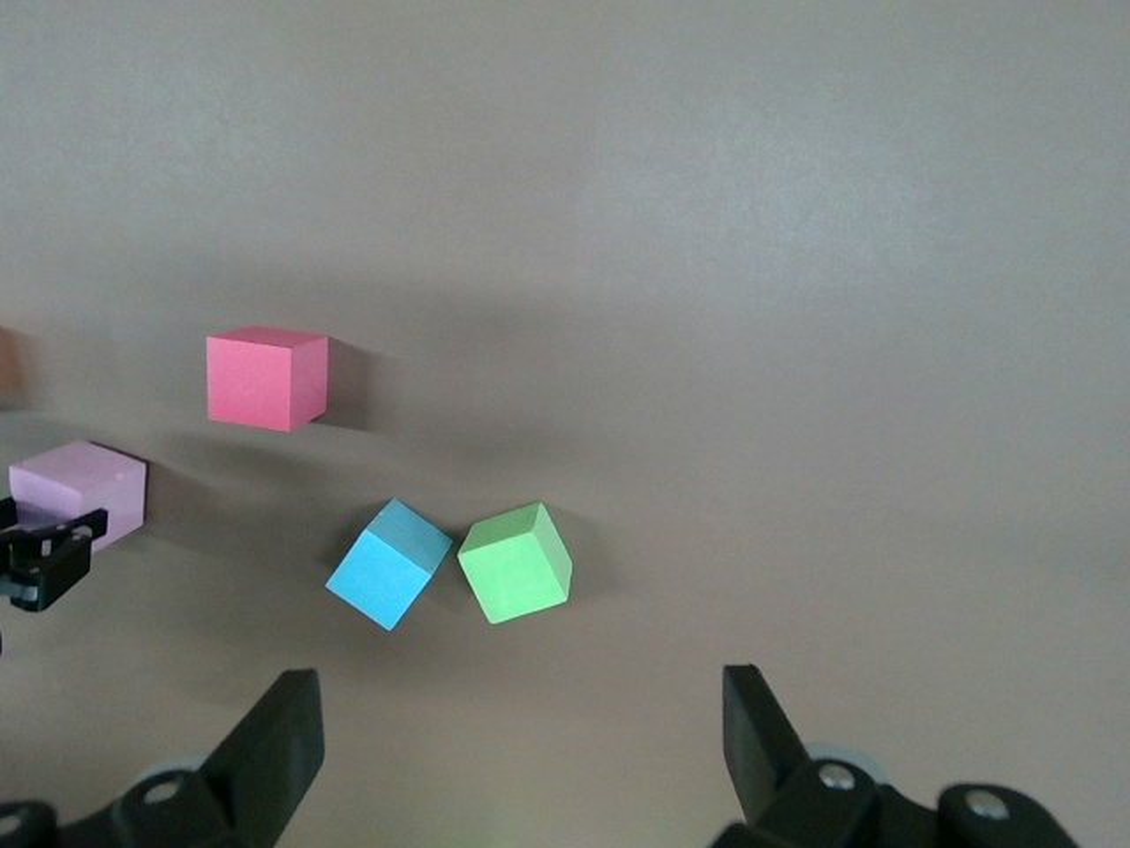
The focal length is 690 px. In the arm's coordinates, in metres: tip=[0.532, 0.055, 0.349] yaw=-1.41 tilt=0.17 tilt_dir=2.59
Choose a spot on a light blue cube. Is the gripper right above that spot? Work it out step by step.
Light blue cube: pixel (398, 552)
Spot straight below the gripper: (603, 391)
Gap right in the picture ≈ -0.143 m
Gap up in the picture ≈ -0.106 m
Picture right, in the arm's axes = (cos(yaw), sin(yaw)) = (cos(-1.41), sin(-1.41)) = (0.160, -0.987)
Picture up, in the arm's axes = (-sin(yaw), cos(yaw)) = (0.987, 0.160)
Move = gap right × picture right + gap up × picture up = -0.143 × (0.160, -0.987) + (-0.106) × (0.987, 0.160) = (-0.128, 0.124) m
Target = tip + move = (0.532, 0.055) + (-0.128, 0.124) = (0.404, 0.179) m
Distance to move = √((-0.128)² + 0.124²) = 0.178 m
Lined up (within 0.02 m)? 0.178 ≥ 0.02, so no
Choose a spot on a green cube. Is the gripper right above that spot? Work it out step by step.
Green cube: pixel (516, 560)
Spot straight below the gripper: (603, 391)
Gap right in the picture ≈ -0.057 m
Gap up in the picture ≈ -0.109 m
Picture right, in the arm's axes = (cos(yaw), sin(yaw)) = (cos(-1.41), sin(-1.41)) = (0.160, -0.987)
Picture up, in the arm's axes = (-sin(yaw), cos(yaw)) = (0.987, 0.160)
Move = gap right × picture right + gap up × picture up = -0.057 × (0.160, -0.987) + (-0.109) × (0.987, 0.160) = (-0.117, 0.039) m
Target = tip + move = (0.532, 0.055) + (-0.117, 0.039) = (0.415, 0.094) m
Distance to move = √((-0.117)² + 0.039²) = 0.123 m
Lined up (within 0.02 m)? 0.123 ≥ 0.02, so no
